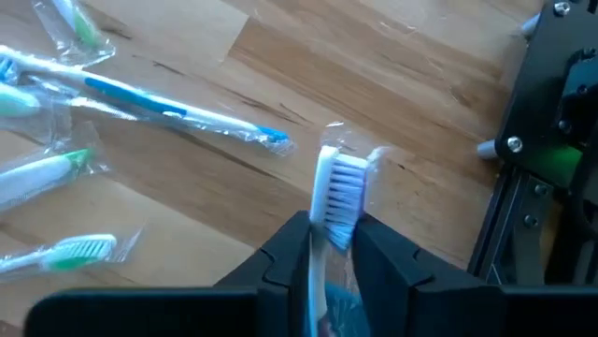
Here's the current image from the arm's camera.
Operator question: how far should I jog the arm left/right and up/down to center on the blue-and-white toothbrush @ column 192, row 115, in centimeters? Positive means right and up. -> -8.0, 2.1
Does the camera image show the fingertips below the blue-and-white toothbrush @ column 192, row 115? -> yes
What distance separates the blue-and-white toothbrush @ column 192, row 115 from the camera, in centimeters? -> 18.3
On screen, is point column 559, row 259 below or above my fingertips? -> below
